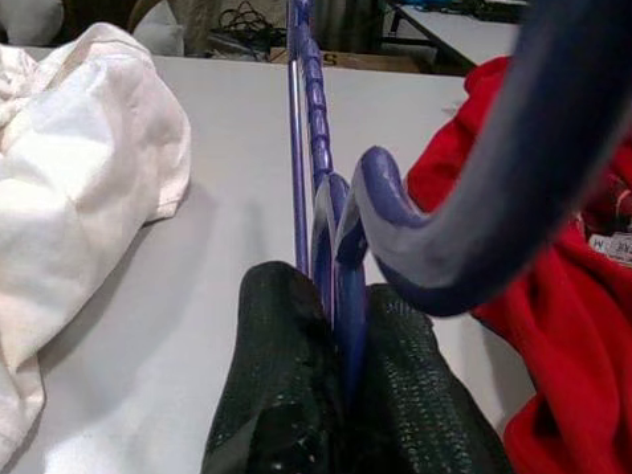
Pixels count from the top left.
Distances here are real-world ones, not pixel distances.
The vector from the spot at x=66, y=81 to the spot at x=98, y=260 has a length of 96 mm.
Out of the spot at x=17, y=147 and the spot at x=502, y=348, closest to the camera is the spot at x=17, y=147.
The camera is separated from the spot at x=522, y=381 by 252 mm.
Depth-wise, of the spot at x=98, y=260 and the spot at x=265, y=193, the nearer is the spot at x=98, y=260.
